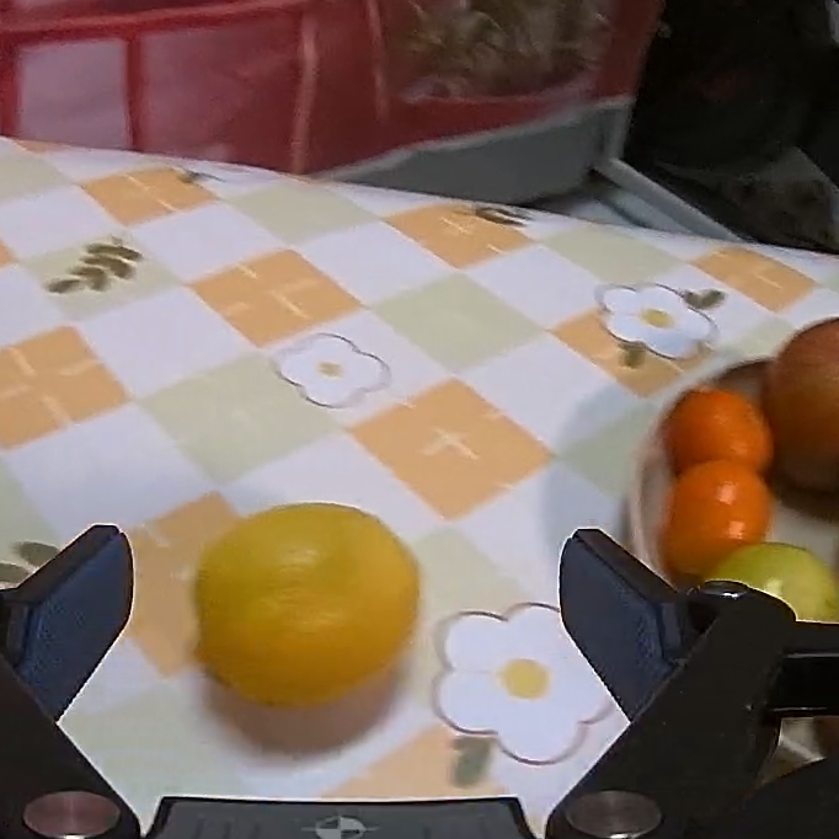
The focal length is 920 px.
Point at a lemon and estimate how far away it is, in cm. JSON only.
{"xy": [309, 592], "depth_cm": 22.0}
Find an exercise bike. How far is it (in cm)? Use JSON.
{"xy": [746, 81], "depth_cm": 123.2}
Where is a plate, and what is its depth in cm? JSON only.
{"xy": [807, 519], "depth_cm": 30.1}
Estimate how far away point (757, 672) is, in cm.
7.9
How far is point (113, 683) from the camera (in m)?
0.24
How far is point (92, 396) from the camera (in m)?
0.34
